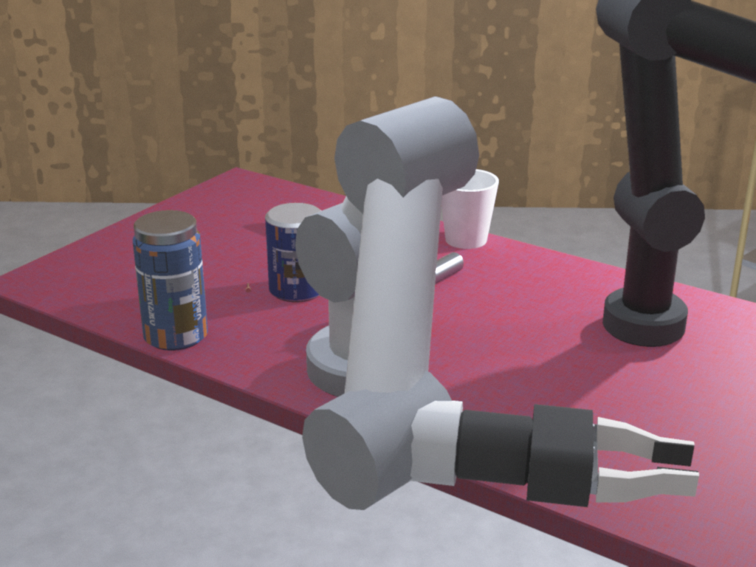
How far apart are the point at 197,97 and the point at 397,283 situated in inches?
111.87

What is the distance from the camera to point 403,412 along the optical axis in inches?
38.11

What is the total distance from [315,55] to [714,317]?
247.4 cm

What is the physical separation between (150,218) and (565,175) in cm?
270.1

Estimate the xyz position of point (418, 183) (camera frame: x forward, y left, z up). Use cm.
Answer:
(104.9, -3.8, 9.5)

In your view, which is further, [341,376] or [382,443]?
[341,376]

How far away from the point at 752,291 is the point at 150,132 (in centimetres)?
202.7

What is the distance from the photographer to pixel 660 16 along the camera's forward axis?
1.131m

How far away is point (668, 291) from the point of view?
130.8 centimetres

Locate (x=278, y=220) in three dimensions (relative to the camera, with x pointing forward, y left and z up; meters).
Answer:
(1.375, 0.123, 0.078)

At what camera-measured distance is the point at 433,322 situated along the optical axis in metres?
1.369

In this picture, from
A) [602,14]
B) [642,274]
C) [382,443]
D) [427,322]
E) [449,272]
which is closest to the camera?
[382,443]

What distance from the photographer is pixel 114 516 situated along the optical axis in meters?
2.367

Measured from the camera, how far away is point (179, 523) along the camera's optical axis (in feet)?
7.694

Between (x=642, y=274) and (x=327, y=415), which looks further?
(x=642, y=274)

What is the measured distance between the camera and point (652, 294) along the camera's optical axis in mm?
1302

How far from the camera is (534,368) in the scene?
50.03 inches
